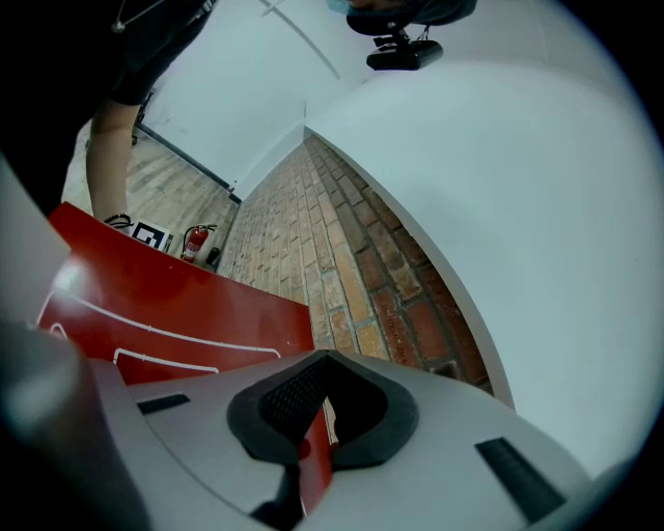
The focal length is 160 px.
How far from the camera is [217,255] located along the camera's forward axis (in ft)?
4.422

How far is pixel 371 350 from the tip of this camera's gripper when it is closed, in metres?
0.238

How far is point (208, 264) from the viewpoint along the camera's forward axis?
132.1cm

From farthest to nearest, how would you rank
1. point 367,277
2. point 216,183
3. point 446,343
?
point 216,183 > point 367,277 > point 446,343

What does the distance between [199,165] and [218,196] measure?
1.968 feet

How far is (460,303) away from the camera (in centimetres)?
17.4

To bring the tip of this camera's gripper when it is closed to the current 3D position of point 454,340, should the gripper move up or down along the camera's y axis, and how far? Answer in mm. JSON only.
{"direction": "down", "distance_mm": 61}

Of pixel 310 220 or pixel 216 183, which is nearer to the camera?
pixel 310 220

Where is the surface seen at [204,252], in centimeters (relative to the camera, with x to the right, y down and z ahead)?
(-126.9, -23.1, 134.9)

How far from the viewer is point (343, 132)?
52.6 cm

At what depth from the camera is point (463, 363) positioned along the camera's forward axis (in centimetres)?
19.3

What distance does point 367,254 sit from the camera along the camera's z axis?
0.400 m

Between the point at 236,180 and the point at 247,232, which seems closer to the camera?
the point at 247,232

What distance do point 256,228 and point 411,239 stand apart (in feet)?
3.350

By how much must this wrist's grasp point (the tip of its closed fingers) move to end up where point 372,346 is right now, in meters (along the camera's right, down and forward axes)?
(0.098, 0.096, 0.194)

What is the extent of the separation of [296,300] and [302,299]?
2.9cm

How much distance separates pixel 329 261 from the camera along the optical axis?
1.549 ft

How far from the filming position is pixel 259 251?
2.714ft

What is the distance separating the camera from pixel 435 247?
0.174 metres

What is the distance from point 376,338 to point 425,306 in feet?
0.390

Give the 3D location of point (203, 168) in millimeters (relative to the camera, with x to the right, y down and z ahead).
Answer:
(-1815, -1549, 1647)

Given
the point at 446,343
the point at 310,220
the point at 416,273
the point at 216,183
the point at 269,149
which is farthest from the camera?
the point at 216,183

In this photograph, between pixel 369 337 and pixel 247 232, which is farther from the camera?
pixel 247 232

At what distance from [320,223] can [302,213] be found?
0.182 metres

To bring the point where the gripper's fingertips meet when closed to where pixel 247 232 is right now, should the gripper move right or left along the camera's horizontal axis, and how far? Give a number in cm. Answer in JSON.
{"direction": "left", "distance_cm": 64.3}

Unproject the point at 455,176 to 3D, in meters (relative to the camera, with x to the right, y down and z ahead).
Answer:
(0.195, -0.151, 0.177)

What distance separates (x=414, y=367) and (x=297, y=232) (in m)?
0.624
